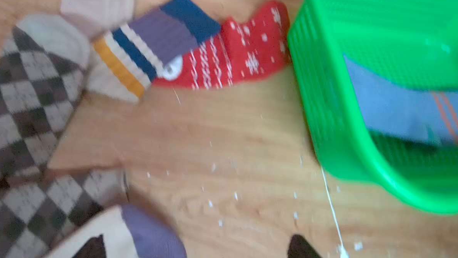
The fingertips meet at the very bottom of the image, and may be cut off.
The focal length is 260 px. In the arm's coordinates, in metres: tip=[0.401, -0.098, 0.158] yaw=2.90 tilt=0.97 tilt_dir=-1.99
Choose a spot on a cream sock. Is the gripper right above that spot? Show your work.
Cream sock: at (139, 255)
Where the gripper would land: (155, 247)
Gap right in the image ≈ -0.011 m
Gap up in the image ≈ -0.005 m
Image right, in the arm's axes = (cos(yaw), sin(yaw)) = (cos(2.90), sin(2.90)) = (-0.971, 0.239)
Image up, in the arm's axes = (-sin(yaw), cos(yaw)) = (-0.239, -0.971)
Move = gap right × image right + gap up × image up = -0.011 × (-0.971, 0.239) + (-0.005) × (-0.239, -0.971) = (0.012, 0.002) m
New position = tip + move = (0.401, -0.098) + (0.012, 0.002) = (0.413, -0.096) m
Distance to move = √(0.012² + 0.002²) = 0.012 m
Lined up (within 0.02 m)? 0.012 < 0.02, so yes
